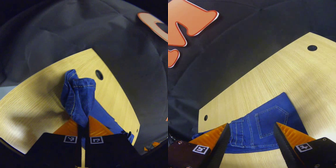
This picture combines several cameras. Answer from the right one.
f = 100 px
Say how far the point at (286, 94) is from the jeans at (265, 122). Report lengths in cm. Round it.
14 centimetres
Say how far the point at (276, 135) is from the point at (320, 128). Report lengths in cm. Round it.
19 centimetres
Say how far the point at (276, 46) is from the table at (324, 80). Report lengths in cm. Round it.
32 centimetres
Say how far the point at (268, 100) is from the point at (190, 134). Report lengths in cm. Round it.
94 centimetres
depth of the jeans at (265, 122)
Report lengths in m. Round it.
0.31 metres
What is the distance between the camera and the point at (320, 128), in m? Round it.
0.19 metres
